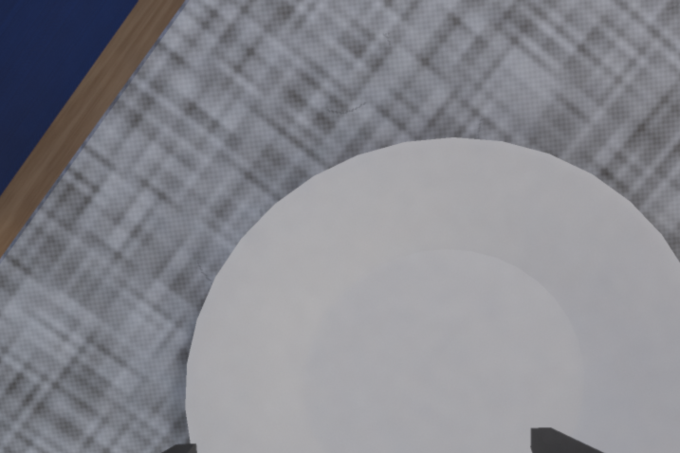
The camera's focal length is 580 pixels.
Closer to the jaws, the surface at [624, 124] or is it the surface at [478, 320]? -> Of the surface at [624, 124] and the surface at [478, 320], the one with less distance to the fingertips is the surface at [478, 320].
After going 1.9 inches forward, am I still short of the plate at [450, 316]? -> Yes
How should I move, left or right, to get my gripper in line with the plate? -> To bring the tool in line with the plate, nudge it right.
